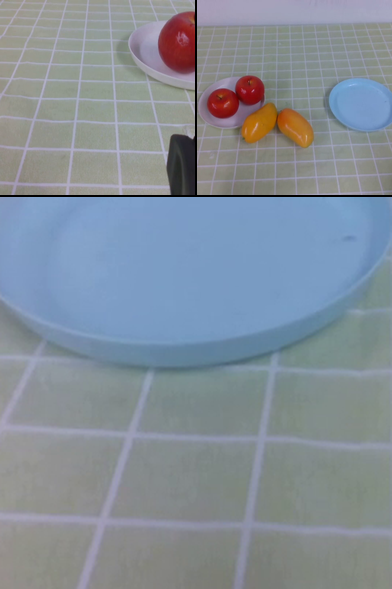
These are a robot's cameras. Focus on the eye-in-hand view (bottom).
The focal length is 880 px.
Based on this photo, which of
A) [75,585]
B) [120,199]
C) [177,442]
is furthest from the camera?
[120,199]

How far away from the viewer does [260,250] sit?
421 millimetres

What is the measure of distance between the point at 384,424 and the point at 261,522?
6.5cm

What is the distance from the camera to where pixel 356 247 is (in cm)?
41.5

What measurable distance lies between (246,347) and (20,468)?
97mm

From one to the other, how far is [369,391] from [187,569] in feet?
0.35

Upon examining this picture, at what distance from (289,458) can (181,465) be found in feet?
0.13

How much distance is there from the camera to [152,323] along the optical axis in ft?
1.26

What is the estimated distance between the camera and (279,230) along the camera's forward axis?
43.3cm

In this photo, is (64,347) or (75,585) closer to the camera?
(75,585)

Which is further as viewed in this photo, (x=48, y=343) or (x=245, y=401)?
(x=48, y=343)

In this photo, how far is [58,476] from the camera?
0.33 metres

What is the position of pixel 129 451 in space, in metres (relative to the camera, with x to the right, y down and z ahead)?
(-0.024, 0.021, 0.332)

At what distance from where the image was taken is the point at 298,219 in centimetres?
43.9

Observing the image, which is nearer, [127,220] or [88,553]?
[88,553]

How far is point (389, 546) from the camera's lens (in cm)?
28.9

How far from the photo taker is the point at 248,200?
0.46 metres

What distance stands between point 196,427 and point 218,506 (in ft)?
0.13

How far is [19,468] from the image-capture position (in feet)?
1.08

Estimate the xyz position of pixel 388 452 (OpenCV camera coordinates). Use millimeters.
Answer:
(70, 22, 320)

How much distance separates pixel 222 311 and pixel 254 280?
26 millimetres

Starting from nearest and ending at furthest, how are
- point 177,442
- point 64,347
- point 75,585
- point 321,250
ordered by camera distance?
point 75,585
point 177,442
point 64,347
point 321,250

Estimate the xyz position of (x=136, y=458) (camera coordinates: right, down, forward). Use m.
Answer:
(-0.022, 0.024, 0.329)
